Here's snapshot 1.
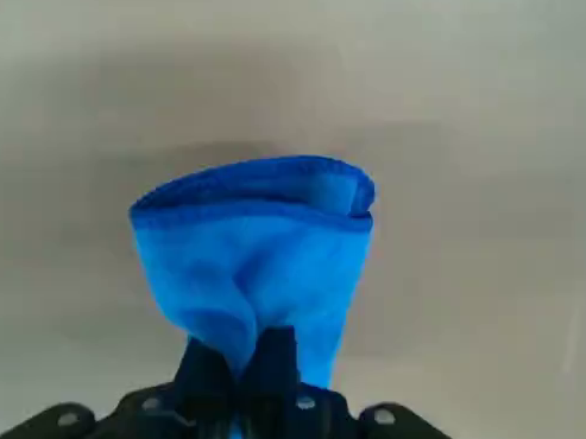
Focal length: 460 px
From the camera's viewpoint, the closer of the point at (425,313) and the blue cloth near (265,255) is the blue cloth near (265,255).
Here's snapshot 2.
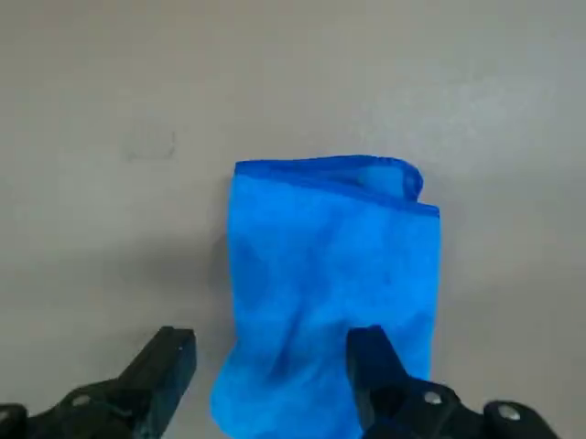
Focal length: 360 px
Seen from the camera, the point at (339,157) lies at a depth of 180 millimetres.
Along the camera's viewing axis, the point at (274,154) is 201 millimetres out.
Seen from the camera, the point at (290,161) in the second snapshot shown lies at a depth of 177 millimetres.
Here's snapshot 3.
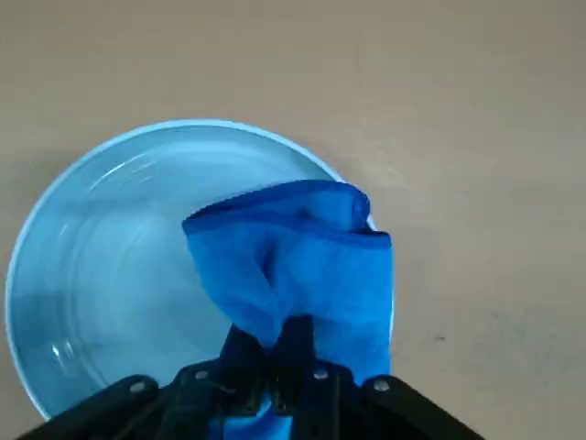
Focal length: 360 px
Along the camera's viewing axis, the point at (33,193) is 194 millimetres out.
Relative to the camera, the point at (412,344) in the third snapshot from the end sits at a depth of 311 millimetres.
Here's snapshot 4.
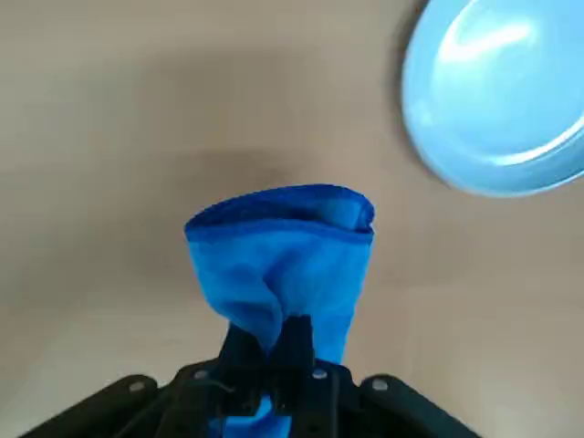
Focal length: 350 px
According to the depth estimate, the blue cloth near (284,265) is 140 millimetres from the camera.
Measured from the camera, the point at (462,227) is 346 millimetres away.
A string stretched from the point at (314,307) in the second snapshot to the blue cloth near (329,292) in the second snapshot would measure 10 millimetres.
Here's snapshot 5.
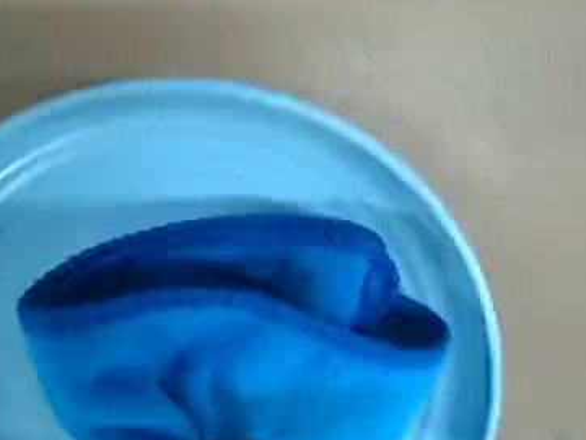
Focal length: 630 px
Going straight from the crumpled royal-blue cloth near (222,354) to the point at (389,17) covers 113 millimetres.
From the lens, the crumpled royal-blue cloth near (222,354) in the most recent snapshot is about 138 millimetres away.
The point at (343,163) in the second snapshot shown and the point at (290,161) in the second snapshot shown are 26 millimetres apart.
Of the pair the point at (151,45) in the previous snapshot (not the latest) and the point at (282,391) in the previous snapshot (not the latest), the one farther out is the point at (151,45) in the previous snapshot (not the latest).
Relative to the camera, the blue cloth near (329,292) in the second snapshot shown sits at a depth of 167 millimetres.
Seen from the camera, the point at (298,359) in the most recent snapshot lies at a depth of 142 millimetres.
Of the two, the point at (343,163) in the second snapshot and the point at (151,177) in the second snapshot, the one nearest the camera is the point at (343,163) in the second snapshot.
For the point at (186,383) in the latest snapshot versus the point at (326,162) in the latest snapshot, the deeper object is the point at (326,162) in the latest snapshot.
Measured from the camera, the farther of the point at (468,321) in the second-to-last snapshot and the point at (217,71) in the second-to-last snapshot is the point at (468,321) in the second-to-last snapshot.
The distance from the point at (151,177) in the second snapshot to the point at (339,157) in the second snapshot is 109 millimetres.
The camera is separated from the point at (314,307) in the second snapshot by 168 millimetres.
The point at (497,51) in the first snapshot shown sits 237 millimetres from the camera.
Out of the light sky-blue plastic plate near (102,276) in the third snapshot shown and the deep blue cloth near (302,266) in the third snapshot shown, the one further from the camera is the light sky-blue plastic plate.
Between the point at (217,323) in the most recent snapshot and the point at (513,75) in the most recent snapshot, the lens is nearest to the point at (217,323) in the most recent snapshot.
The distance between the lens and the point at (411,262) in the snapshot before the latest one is 365 millimetres.
